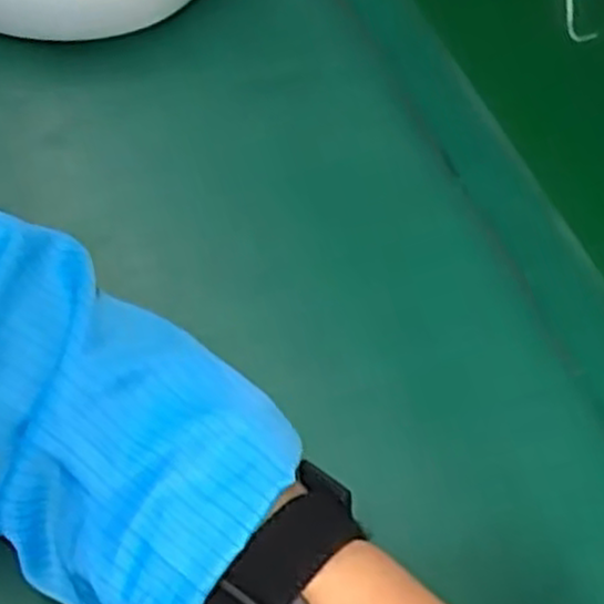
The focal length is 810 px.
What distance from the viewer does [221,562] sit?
9.65 inches

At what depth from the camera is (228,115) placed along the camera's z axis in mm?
434

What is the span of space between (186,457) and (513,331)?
20.5 cm

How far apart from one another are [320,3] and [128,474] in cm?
33.4

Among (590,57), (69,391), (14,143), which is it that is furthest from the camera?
(590,57)

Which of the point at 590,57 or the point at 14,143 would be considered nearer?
the point at 14,143

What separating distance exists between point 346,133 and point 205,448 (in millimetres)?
232

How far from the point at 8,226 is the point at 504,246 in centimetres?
24.7

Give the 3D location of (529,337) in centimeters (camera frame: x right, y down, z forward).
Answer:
(10.8, 1.6, 40.3)

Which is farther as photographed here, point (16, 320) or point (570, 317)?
point (570, 317)

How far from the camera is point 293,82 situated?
17.77 inches

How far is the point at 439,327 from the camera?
408 millimetres

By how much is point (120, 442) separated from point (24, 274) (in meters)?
0.072

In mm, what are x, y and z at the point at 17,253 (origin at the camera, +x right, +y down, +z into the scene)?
(-102, -17, 286)

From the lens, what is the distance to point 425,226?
425mm

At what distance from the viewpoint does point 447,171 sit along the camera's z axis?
1.426 ft

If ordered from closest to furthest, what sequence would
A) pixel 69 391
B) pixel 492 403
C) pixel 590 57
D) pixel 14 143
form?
pixel 69 391 → pixel 492 403 → pixel 14 143 → pixel 590 57

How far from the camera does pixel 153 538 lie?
9.81 inches

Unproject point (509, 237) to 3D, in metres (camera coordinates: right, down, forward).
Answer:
(0.105, -0.033, 0.422)

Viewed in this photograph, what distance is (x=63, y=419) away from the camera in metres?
0.251

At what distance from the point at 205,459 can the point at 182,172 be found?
0.661 ft

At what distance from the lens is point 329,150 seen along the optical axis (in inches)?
16.94
